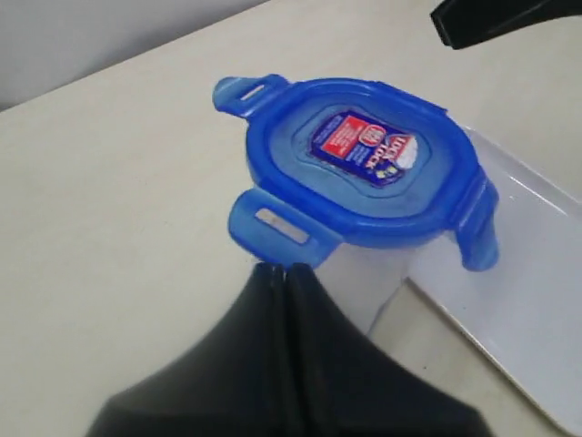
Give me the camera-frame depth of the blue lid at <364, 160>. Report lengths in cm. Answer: 15.2
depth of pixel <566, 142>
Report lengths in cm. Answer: 45.0
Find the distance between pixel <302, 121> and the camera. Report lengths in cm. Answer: 16.5
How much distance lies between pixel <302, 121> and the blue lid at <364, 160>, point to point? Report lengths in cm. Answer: 2.9
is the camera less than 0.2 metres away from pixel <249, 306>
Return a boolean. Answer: True
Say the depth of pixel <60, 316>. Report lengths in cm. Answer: 29.1
